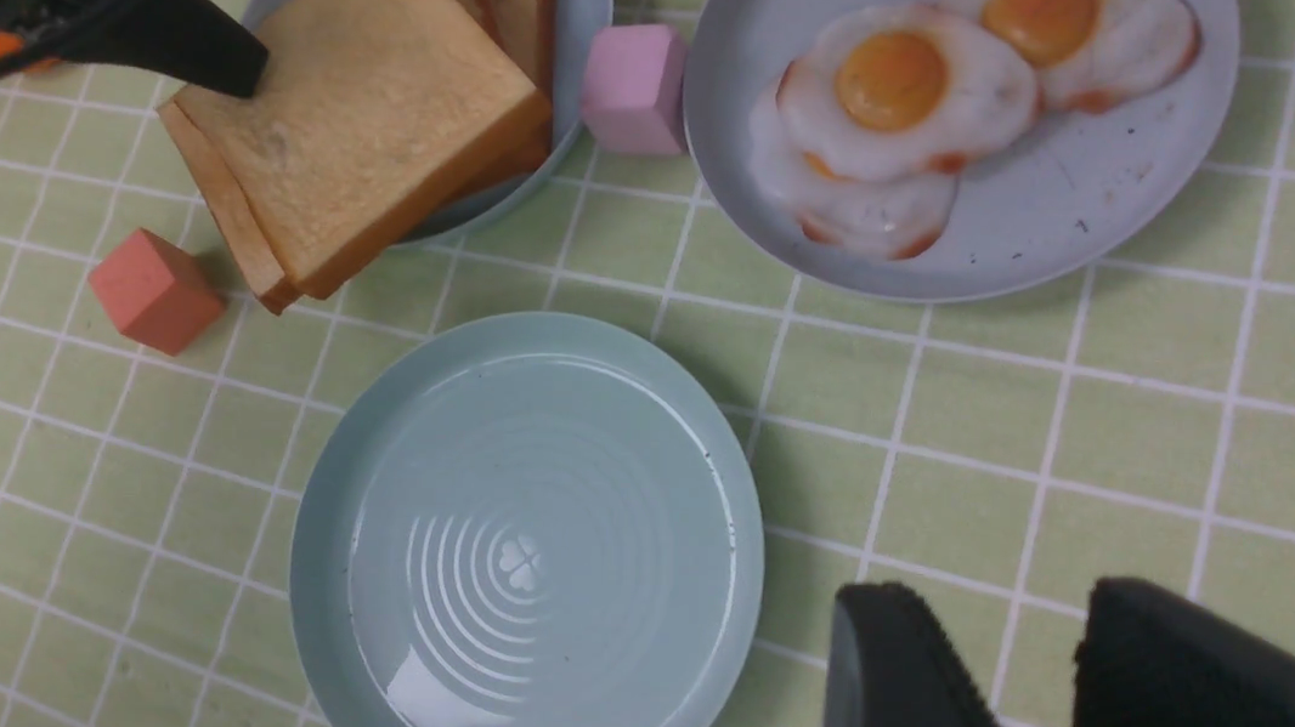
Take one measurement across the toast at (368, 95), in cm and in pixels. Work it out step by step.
Physical size: about 11.6 cm
Edge pixels: (244, 194), (469, 17)
Size in pixels = sqrt((469 - 244)^2 + (194 - 17)^2) = 286 px
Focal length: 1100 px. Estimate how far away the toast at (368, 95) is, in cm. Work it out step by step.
Depth = focal length * physical size / size in pixels = 1100 * 11.6 / 286 = 44.6 cm
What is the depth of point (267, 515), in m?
0.470
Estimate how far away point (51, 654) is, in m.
0.491
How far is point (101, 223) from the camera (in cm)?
54.9
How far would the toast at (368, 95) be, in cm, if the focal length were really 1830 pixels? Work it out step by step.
Depth = focal length * physical size / size in pixels = 1830 * 11.6 / 286 = 74.2 cm
